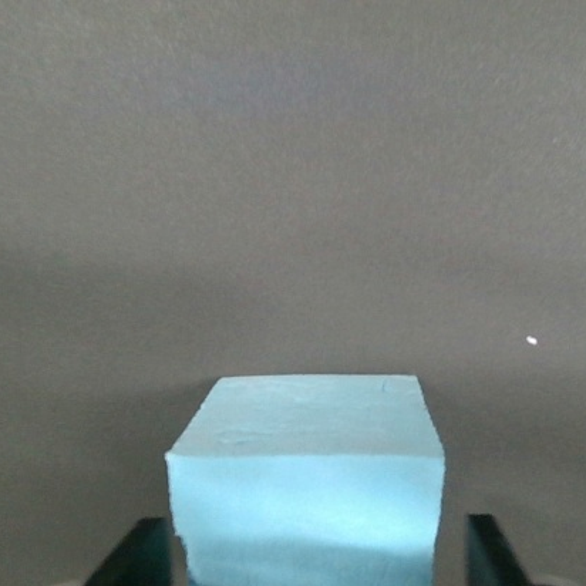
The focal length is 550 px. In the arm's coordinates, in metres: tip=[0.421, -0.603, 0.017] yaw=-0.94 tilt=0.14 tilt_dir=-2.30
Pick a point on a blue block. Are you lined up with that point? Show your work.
Blue block: pixel (307, 541)
Spot straight below the gripper: (319, 555)
Gap right in the image ~ 0.000 m
Gap up in the image ~ 0.029 m
Image right, in the arm's axes = (cos(yaw), sin(yaw)) = (cos(-0.94), sin(-0.94)) = (0.590, -0.808)
Image up, in the arm's axes = (-sin(yaw), cos(yaw)) = (0.808, 0.590)
Move = gap right * image right + gap up * image up = 0.000 * (0.590, -0.808) + 0.029 * (0.808, 0.590) = (0.023, 0.017) m
New position = tip + move = (0.421, -0.603) + (0.023, 0.017) = (0.444, -0.586) m
Length of the move = sqrt(0.023**2 + 0.017**2) = 0.029 m
Lined up (within 0.02 m)? 0.029 >= 0.02, so no
